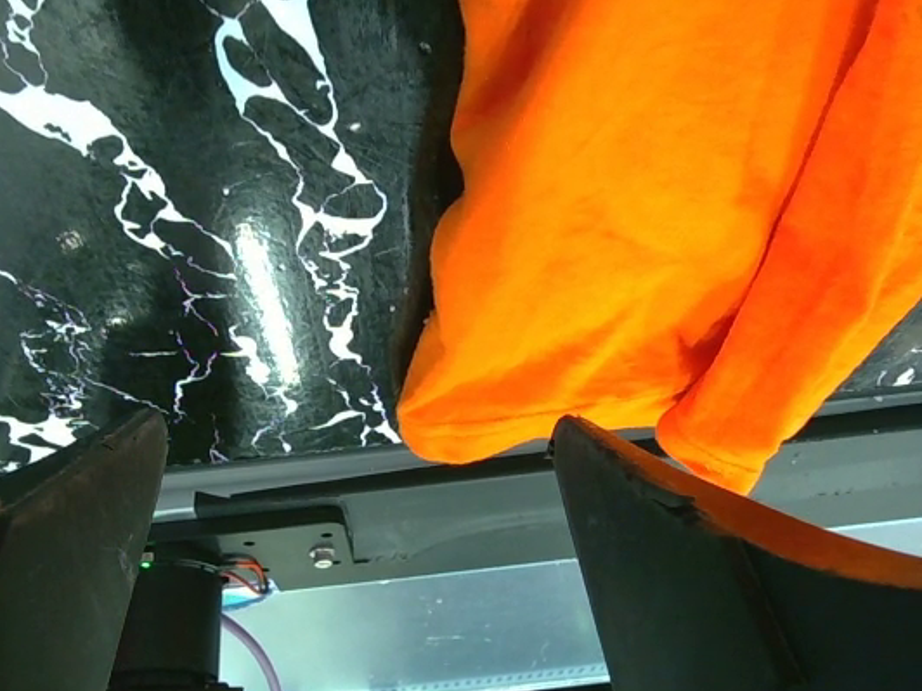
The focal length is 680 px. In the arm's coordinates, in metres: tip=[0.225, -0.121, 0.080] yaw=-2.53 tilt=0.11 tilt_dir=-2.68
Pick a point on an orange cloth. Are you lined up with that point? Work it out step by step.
Orange cloth: pixel (676, 243)
Going straight down, the gripper lands at: (337, 214)
Gap right in the image ≈ 0.102 m
Gap up in the image ≈ -0.011 m
Image right, in the arm's axes = (cos(yaw), sin(yaw)) = (cos(-2.53), sin(-2.53)) = (-0.819, -0.574)
Image up, in the arm's axes = (-sin(yaw), cos(yaw)) = (0.574, -0.819)
Move = gap right × image right + gap up × image up = 0.102 × (-0.819, -0.574) + (-0.011) × (0.574, -0.819) = (-0.090, -0.050) m
New position = tip + move = (0.225, -0.121) + (-0.090, -0.050) = (0.135, -0.171) m
Length of the move = √((-0.090)² + (-0.050)²) = 0.103 m
Lined up (within 0.02 m)? 0.103 ≥ 0.02, so no
